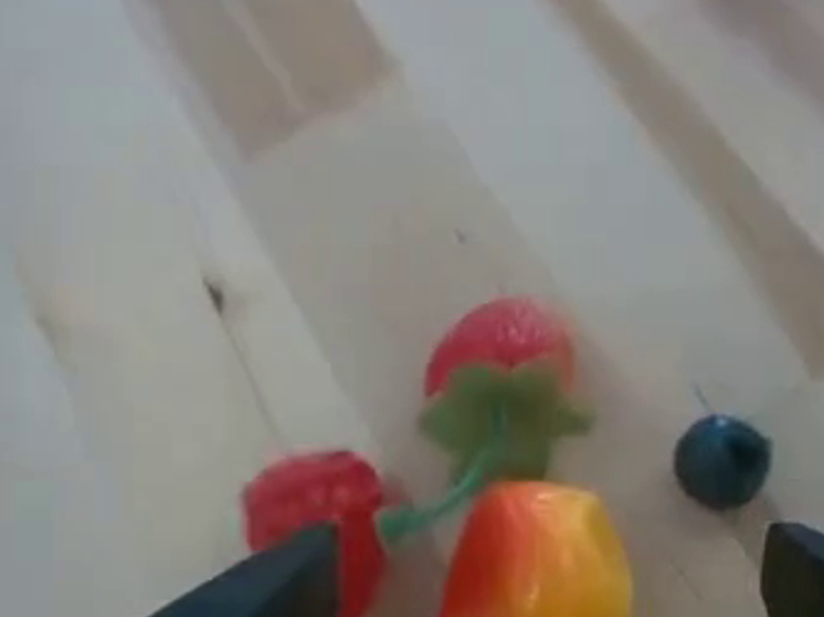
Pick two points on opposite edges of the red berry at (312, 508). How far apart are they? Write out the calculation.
Actual size ~ 2.4 cm
Endpoints: (266, 470), (383, 565)
Size in pixels = sqrt((383 - 266)**2 + (565 - 470)**2) = 151 px
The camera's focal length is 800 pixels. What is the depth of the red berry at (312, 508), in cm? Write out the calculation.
Distance from the camera = focal length * actual size / size in pixels = 800 * 2.4 / 151 = 12.7 cm
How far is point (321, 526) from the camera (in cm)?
10.2
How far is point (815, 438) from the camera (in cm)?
13.5
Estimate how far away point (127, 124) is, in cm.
16.8
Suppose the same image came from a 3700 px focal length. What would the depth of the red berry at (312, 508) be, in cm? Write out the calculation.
Distance from the camera = focal length * actual size / size in pixels = 3700 * 2.4 / 151 = 58.8 cm
